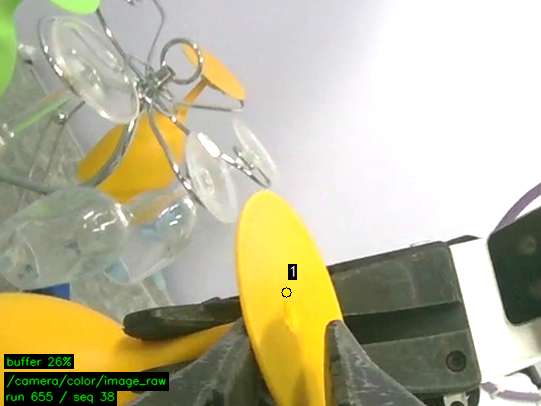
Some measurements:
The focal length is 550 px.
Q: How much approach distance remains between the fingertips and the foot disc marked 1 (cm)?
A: 0.7 cm
